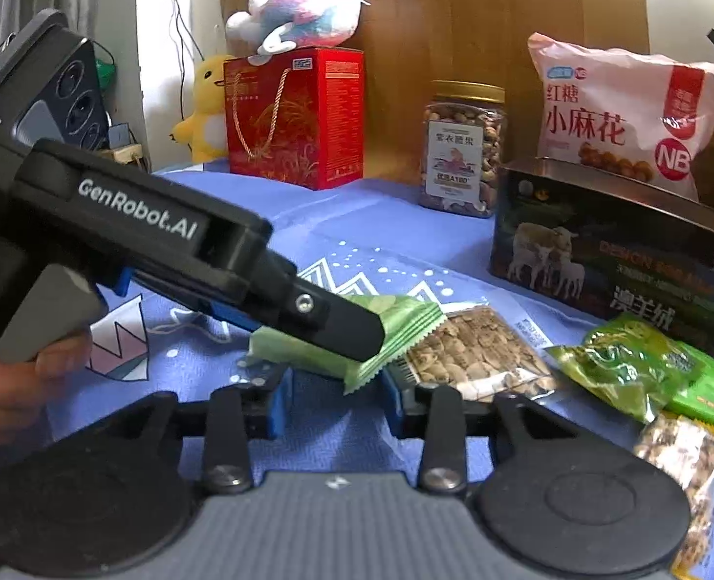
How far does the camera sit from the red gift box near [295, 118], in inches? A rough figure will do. It's 17 in away.
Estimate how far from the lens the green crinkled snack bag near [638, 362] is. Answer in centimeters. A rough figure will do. Estimated at 14 cm.
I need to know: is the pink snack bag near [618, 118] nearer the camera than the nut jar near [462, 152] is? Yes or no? yes
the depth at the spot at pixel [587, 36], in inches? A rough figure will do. Roughly 11 in from the viewpoint.
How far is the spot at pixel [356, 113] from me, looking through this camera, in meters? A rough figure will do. Around 0.47 m.
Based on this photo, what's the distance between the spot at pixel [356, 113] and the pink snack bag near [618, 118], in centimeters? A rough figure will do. Roughly 34 cm in a straight line.
